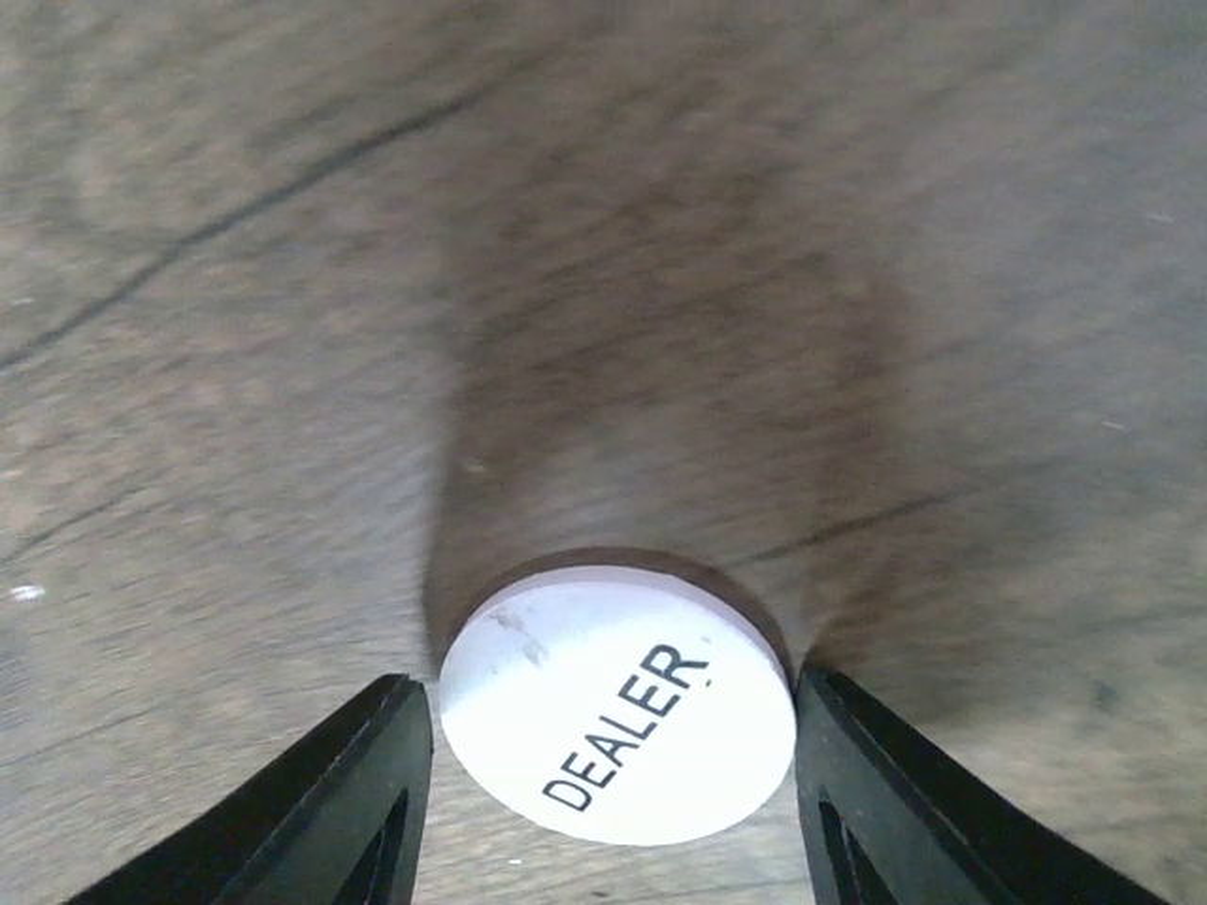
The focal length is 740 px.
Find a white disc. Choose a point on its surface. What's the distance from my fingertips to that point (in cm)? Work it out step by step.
Where the fingertips would meet: at (612, 718), depth ≈ 9.5 cm
White disc: at (617, 709), depth ≈ 9.3 cm
Ahead = object depth - fingertip depth = 9.3 - 9.5 = -0.2 cm
Right of the fingertips ≈ 0.1 cm
Down from the fingertips ≈ -0.2 cm
Distance = √(ahead² + right² + down²) = √((-0.2)² + 0.1² + (-0.2)²) = 0.3 cm
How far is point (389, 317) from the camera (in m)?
0.08
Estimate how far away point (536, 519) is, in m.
0.09
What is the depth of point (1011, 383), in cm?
7.3
